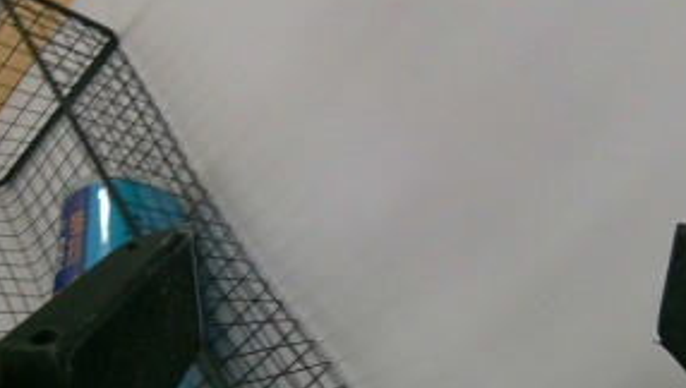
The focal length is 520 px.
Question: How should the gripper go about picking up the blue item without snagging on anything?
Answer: Lift it straight up and clear of the wire mesh before moving sideways, gripping it gently so it isn't crushed.

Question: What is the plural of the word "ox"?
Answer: Oxen

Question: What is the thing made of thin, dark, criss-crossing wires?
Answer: A wire mesh basket

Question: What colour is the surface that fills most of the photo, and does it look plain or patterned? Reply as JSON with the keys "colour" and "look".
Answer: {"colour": "light grey", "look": "plain"}

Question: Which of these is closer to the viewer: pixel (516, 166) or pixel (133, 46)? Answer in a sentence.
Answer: Between pixel (516, 166) and pixel (133, 46), the one that comes first in depth is pixel (516, 166).

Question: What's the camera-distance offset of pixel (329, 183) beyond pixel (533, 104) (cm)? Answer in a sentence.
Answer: From the camera, pixel (329, 183) is more distant than pixel (533, 104) by 4.1 centimetres.

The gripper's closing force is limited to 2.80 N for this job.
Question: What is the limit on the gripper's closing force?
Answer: The closing force is limited to 2.80 N.

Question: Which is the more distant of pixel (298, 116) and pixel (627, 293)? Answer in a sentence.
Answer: Of pixel (298, 116) and pixel (627, 293), the one with the larger depth is pixel (298, 116).

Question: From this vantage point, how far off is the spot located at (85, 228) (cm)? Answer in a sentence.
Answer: The range from the camera to the spot located at (85, 228) is 24.7 centimetres.

